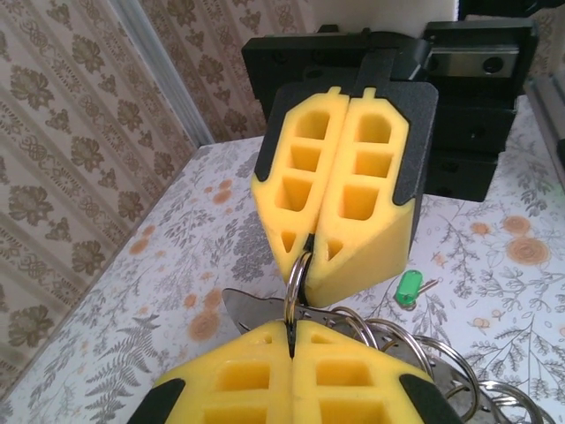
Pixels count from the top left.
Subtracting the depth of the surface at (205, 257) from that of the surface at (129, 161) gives 18 centimetres.
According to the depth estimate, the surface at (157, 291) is 54 centimetres from the camera.
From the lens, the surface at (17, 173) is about 54 centimetres away.
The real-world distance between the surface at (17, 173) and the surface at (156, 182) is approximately 29 centimetres.
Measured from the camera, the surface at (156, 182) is 80 centimetres away.
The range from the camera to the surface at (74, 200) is 62 centimetres.
